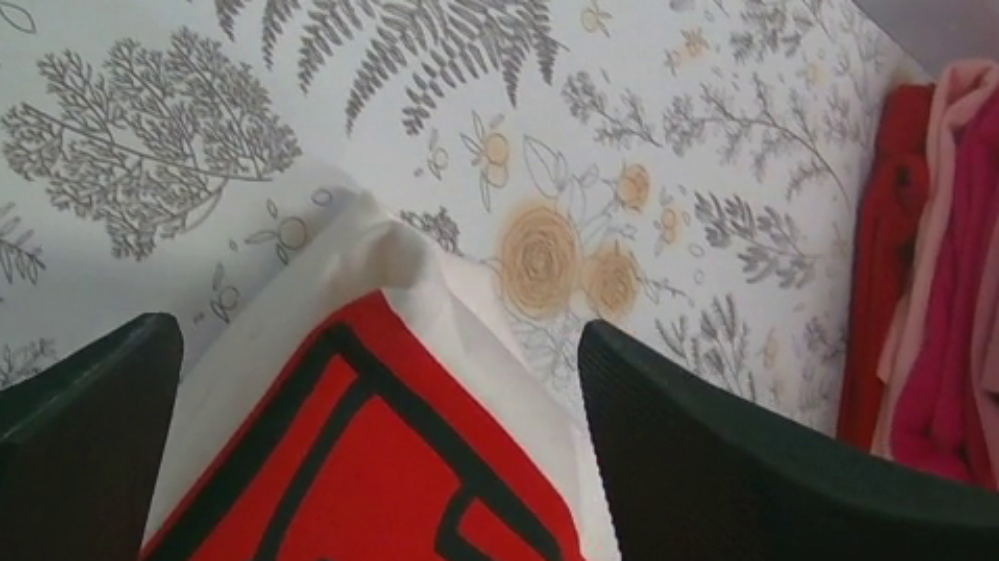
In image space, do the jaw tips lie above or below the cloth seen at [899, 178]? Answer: In the photo, the jaw tips are below the cloth seen at [899, 178].
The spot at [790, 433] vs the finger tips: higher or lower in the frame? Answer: In the frame, the spot at [790, 433] appears lower than the finger tips.
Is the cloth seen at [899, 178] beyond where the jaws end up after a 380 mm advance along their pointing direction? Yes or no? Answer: no
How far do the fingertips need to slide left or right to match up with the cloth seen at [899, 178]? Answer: For the cloth seen at [899, 178]: 261 mm right.
